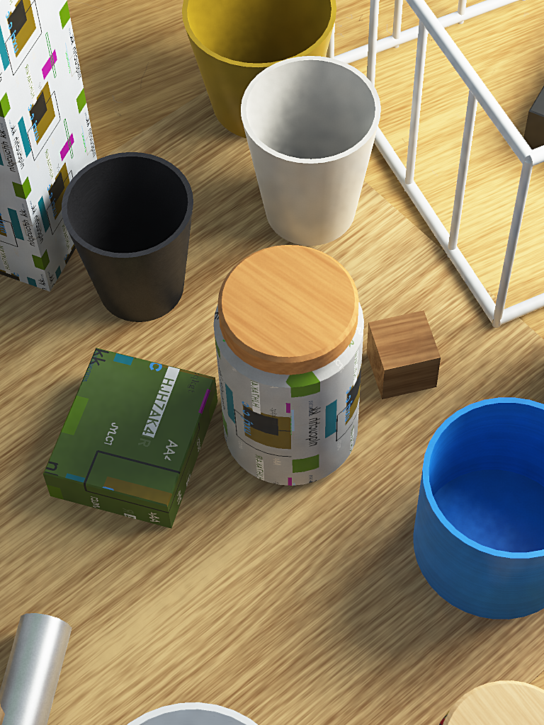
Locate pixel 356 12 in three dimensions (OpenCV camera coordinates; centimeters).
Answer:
(5.6, -23.1, 99.5)

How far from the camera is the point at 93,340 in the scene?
2.840ft

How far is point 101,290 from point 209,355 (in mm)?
71

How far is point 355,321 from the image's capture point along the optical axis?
2.353 ft

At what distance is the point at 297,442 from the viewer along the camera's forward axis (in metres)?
0.767

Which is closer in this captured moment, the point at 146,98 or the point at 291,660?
the point at 291,660

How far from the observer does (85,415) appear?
80.8cm

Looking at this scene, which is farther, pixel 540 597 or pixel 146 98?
pixel 146 98

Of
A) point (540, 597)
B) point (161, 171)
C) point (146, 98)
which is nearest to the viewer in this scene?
point (540, 597)

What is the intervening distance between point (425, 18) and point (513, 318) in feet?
0.596

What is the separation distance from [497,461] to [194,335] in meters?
0.189

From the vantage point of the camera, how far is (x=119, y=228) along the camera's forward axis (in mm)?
873

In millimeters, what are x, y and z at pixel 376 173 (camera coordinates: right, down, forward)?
(64, -116, 925)

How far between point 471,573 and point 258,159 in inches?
10.22

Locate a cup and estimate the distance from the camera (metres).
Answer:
(310,127), 0.891 metres

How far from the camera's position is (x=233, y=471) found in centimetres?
82.0

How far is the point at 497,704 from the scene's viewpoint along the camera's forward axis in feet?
2.028

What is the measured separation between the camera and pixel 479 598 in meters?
0.755
